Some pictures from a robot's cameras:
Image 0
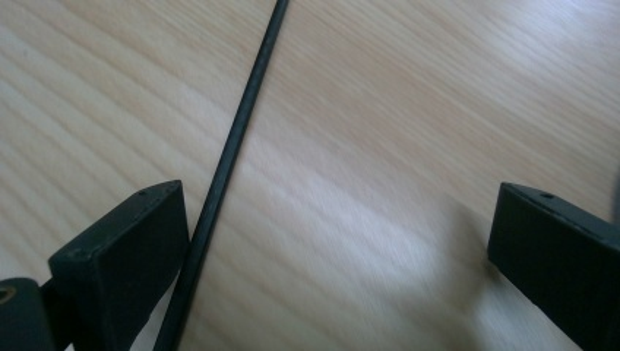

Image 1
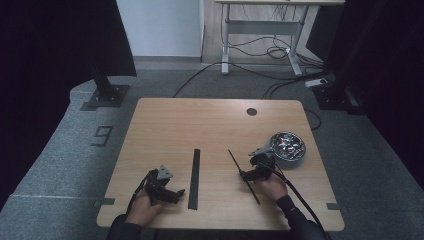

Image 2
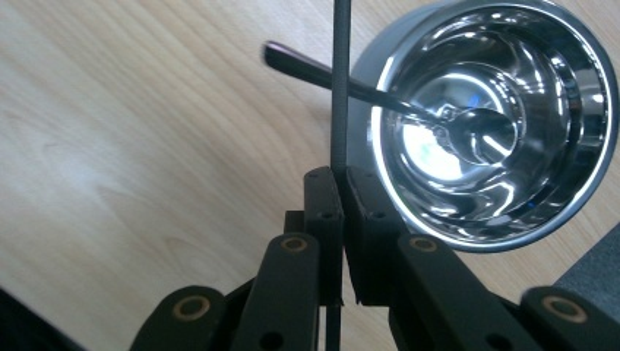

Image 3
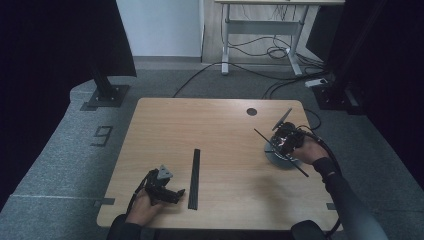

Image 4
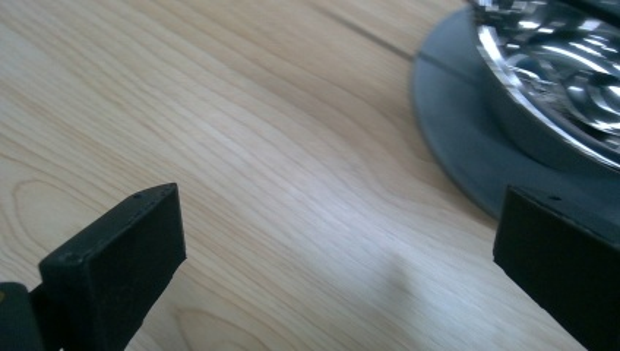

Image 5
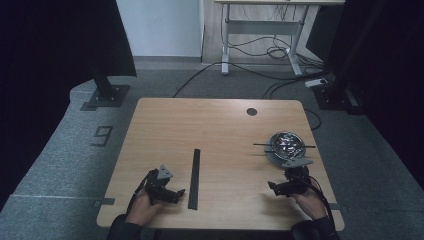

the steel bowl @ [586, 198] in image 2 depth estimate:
17.4 cm
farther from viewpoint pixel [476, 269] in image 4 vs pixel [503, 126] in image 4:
pixel [503, 126] in image 4
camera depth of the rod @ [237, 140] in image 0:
10.9 cm
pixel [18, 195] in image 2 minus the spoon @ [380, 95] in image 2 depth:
5.4 cm
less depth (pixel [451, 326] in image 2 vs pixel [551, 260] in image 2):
pixel [451, 326] in image 2
